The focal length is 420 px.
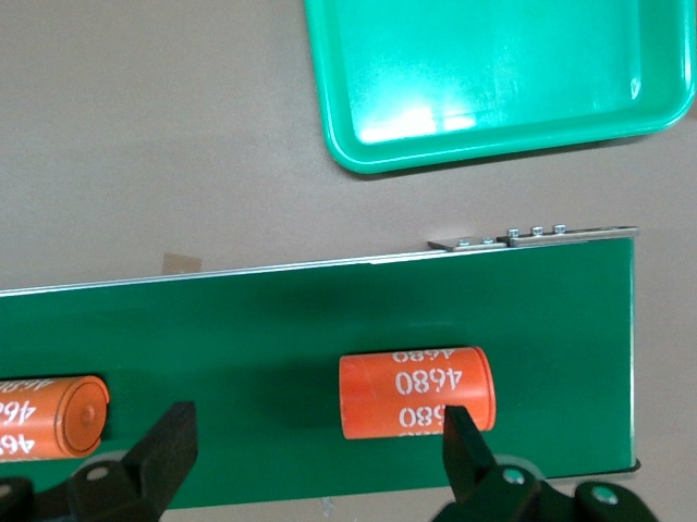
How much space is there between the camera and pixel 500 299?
0.25 m

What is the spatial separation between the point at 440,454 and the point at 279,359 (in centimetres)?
11.8

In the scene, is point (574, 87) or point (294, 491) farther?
point (574, 87)

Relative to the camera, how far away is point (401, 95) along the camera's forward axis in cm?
30.4

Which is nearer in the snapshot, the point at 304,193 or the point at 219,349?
the point at 219,349

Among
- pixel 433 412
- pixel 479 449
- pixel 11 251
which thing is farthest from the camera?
pixel 11 251

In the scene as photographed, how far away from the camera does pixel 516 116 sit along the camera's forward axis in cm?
30.5

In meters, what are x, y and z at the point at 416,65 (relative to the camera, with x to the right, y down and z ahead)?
(0.047, -0.142, 0.302)

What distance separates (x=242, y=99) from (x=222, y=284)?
143mm

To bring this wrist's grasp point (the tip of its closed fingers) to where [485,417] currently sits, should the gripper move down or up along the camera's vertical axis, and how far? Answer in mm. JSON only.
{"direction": "down", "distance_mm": 23}

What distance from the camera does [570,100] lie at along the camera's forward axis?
30.4 cm

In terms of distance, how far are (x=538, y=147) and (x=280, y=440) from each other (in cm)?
25.9

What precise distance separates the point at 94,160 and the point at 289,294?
0.19 meters

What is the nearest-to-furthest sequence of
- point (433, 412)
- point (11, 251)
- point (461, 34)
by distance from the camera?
1. point (433, 412)
2. point (461, 34)
3. point (11, 251)

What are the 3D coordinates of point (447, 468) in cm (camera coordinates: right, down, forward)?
(3.2, 7.0, 14.1)

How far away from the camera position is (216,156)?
0.31 metres

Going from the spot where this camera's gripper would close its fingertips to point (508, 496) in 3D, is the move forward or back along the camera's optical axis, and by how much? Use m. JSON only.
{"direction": "back", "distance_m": 0.067}

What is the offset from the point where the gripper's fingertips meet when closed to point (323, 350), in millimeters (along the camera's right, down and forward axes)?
(-6, -6, 92)

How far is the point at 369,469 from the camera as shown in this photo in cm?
26.5

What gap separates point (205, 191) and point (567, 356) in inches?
10.73

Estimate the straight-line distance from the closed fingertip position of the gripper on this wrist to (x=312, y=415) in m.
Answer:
0.10

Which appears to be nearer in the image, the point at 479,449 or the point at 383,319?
the point at 479,449

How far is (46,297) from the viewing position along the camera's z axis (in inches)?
9.90

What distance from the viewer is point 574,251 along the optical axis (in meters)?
0.25

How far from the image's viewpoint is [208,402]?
0.853 feet

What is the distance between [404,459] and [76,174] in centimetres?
31.0

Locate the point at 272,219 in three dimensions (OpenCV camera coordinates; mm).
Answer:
(-59, -33, 317)
